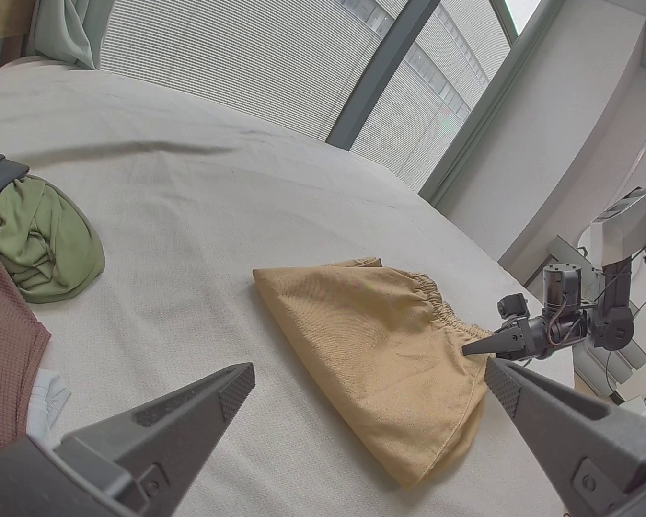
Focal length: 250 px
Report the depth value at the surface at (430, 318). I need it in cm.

~31.0 centimeters

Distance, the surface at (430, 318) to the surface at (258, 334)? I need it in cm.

~21.9 centimeters

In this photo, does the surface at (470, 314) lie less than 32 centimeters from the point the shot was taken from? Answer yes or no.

no

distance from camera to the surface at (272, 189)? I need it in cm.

~47.5 centimeters

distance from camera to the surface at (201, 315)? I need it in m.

~0.215 meters

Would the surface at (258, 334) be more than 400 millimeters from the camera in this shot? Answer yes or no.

no

